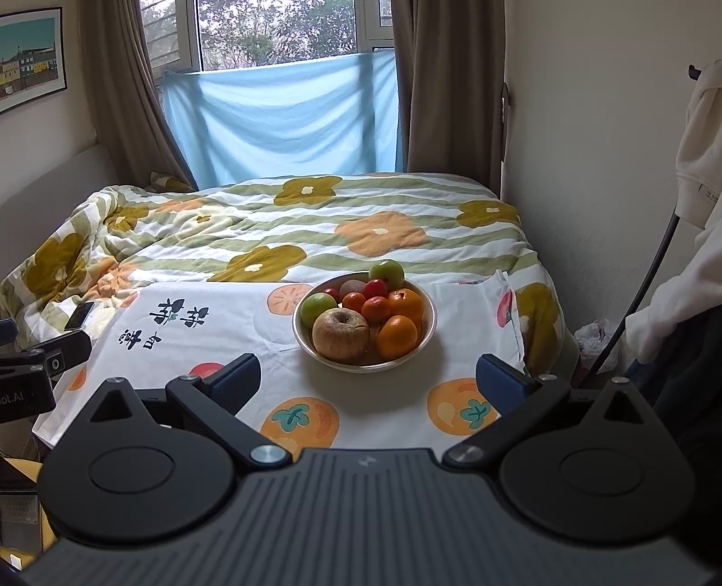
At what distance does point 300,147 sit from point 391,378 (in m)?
1.555

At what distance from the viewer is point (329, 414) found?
14.69 inches

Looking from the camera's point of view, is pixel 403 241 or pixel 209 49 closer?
pixel 403 241

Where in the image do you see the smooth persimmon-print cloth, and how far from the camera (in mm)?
[216,333], 490 mm

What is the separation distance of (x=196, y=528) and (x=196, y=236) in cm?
126.8

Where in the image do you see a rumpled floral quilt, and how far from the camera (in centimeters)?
(316, 234), 107.9 centimeters

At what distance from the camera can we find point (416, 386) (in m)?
0.401

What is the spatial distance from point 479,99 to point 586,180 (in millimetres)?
763

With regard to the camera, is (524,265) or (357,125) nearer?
(524,265)

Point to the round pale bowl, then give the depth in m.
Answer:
[430, 322], 0.450 m

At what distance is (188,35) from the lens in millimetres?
1270

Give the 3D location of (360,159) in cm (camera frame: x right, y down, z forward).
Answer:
(-2.4, -63.0, 173.2)

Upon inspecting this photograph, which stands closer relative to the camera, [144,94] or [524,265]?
[524,265]

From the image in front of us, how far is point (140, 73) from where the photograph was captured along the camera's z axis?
1.222 metres

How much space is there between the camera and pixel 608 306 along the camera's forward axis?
0.774m

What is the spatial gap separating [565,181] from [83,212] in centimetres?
172.3

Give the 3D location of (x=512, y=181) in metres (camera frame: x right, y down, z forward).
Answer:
(0.675, -0.438, 1.399)

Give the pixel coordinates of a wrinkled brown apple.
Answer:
(340, 333)

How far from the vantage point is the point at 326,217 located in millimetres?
1175

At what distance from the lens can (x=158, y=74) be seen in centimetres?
135.3

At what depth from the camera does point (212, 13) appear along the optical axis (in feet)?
4.048
